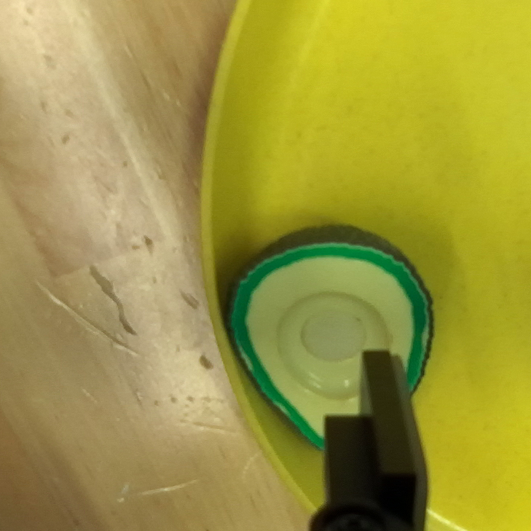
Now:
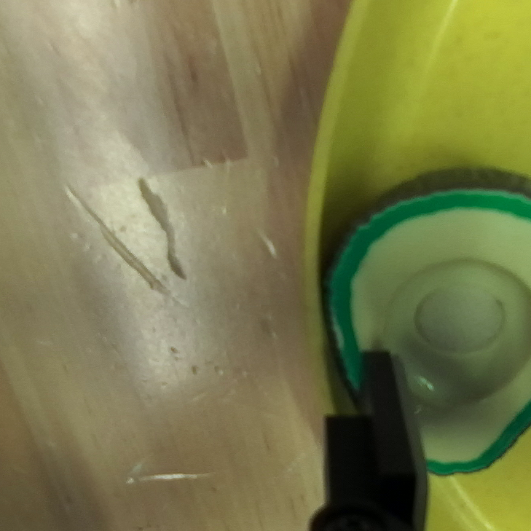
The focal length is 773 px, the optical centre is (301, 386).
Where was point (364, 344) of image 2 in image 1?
[266, 364]
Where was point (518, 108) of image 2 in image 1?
[351, 176]
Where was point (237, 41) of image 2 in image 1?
[142, 159]
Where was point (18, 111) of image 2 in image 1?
out of view
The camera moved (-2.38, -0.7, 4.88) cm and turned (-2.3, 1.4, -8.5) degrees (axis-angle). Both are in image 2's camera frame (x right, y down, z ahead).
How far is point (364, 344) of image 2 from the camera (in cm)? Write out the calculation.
Match in image 1: (266, 364)
Lens distortion: small
With the camera's turn undone = (266, 364) rotated by (2.3, -1.4, 8.5) degrees = (253, 327)
Parallax in x = 253 - 364 = -111 px
Pixels from centre = 253 - 301 = -48 px
Depth = (focal length * move right - pixels from centre * move ahead) / parallax = (773 * (-2.38) - (-48) * 4.88) / (-111) = (-1839.74 - (-234.24)) / (-111) = -1605.5 / (-111) = 14.5 cm
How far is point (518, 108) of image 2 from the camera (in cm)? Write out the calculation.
Match in image 1: (351, 176)
Lens distortion: small
With the camera's turn undone = (351, 176) rotated by (2.3, -1.4, 8.5) degrees = (366, 151)
Parallax in x = 366 - 518 = -152 px
Pixels from centre = 366 - 301 = 65 px
Depth = (focal length * move right - pixels from centre * move ahead) / parallax = (773 * (-2.38) - 65 * 4.88) / (-152) = (-1839.74 - 317.2) / (-152) = -2156.94 / (-152) = 14.2 cm
